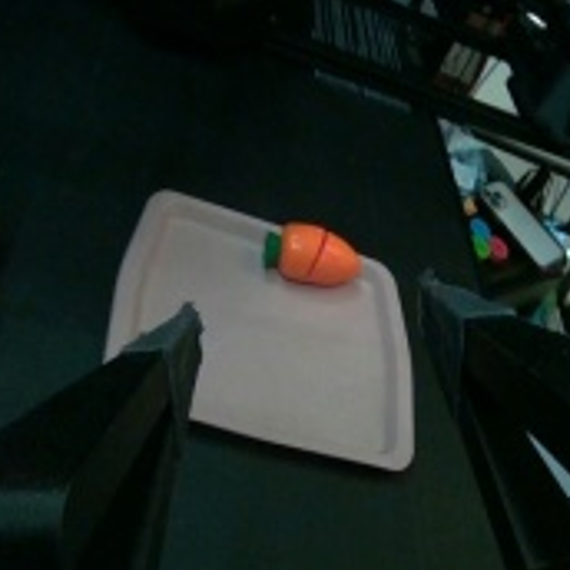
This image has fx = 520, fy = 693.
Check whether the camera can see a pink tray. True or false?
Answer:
true
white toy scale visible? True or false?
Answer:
false
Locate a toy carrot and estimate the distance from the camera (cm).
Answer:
(309, 250), 44 cm
